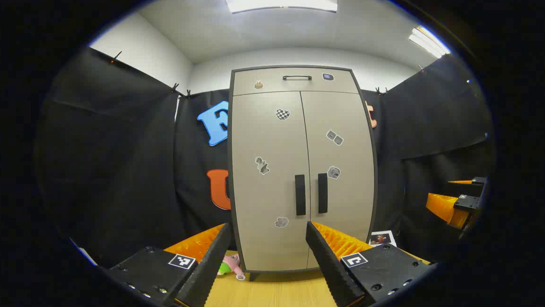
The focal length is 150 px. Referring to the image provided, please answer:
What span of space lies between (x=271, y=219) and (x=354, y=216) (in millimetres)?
318

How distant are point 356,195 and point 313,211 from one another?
0.172m

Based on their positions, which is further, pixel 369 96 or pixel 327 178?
pixel 369 96

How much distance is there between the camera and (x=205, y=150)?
1019 mm

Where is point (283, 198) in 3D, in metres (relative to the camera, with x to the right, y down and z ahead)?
(0.040, 0.180, 0.505)

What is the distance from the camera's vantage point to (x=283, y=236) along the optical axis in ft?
1.606

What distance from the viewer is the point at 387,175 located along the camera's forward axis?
2.952 feet

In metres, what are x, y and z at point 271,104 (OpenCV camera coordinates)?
(-0.005, -0.212, 0.547)

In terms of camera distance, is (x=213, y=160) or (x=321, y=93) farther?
(x=213, y=160)

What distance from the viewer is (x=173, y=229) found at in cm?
72.9

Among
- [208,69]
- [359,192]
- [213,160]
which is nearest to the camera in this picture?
[359,192]

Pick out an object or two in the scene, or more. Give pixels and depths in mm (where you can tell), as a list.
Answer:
- shoe cabinet (303,167): 513 mm
- wooden table (272,299)

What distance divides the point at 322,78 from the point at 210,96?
35.15 inches

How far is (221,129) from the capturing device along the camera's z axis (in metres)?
1.042

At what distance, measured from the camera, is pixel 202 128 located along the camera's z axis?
1040mm

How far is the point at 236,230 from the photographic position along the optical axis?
0.491m

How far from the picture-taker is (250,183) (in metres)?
0.511

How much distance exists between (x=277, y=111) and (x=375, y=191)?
0.509 m
